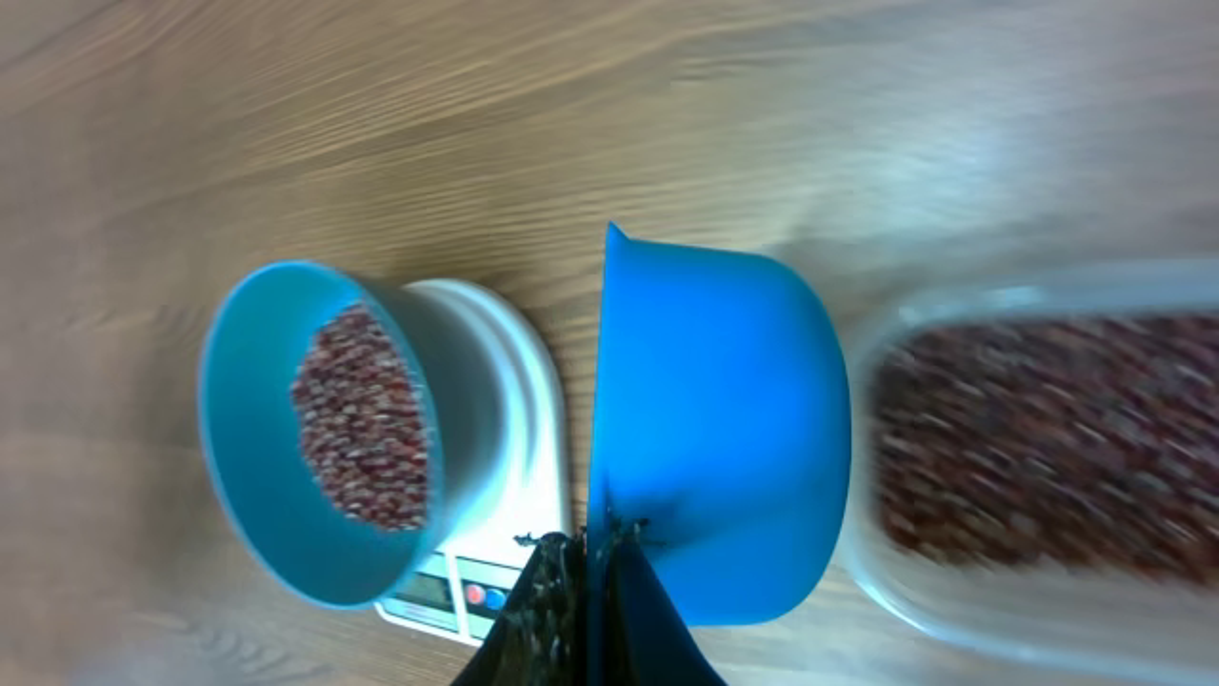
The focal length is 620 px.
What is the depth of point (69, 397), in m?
0.615
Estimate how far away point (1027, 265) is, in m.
0.240
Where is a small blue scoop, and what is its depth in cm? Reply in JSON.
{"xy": [720, 410], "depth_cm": 10.1}
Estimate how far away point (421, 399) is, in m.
0.250
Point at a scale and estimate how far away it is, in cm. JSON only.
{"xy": [446, 603], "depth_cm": 37.9}
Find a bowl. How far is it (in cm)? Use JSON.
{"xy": [339, 561], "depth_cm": 32.6}
